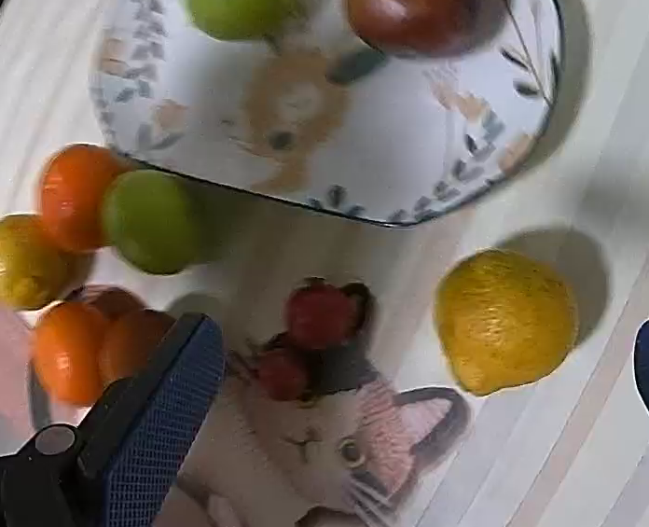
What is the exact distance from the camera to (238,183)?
281 millimetres

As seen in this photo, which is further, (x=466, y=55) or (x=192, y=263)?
(x=192, y=263)

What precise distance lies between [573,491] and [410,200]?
0.511 ft

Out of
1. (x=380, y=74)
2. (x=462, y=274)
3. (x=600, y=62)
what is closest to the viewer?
(x=462, y=274)

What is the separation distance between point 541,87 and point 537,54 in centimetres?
1.8

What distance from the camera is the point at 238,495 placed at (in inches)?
11.97

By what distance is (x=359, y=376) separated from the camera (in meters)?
0.28

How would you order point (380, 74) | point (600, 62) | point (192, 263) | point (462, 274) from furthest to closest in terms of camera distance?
point (192, 263) → point (380, 74) → point (600, 62) → point (462, 274)

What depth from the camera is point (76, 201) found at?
12.03 inches

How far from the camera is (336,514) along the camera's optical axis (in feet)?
0.92

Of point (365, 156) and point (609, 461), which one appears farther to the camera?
point (365, 156)

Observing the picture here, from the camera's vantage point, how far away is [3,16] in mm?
434

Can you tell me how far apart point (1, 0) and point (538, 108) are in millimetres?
480

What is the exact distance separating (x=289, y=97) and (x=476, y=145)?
104 millimetres

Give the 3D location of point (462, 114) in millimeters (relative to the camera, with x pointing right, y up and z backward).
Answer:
(64, 69, -257)

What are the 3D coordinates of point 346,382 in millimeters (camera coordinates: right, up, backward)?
(9, -59, -282)

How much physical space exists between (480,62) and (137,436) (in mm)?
232

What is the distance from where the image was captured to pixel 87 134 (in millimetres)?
368

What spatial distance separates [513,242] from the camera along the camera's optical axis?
9.97 inches

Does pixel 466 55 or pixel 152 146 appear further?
pixel 152 146

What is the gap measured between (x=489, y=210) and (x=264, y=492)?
0.19 m

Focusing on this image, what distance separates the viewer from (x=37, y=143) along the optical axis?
1.280 ft

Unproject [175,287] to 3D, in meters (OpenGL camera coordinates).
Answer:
(-0.086, -0.016, -0.326)
